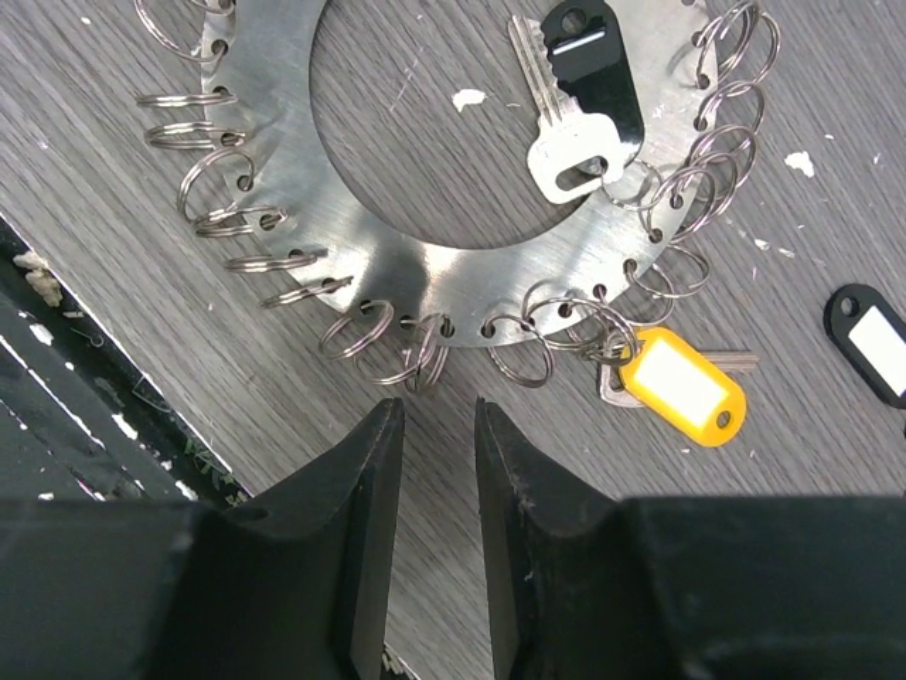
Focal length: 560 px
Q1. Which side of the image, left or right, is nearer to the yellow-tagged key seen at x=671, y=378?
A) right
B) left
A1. A)

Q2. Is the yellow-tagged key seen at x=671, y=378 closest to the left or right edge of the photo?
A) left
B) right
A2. B)

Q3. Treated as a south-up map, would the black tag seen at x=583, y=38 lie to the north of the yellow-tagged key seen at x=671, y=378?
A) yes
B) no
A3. B)

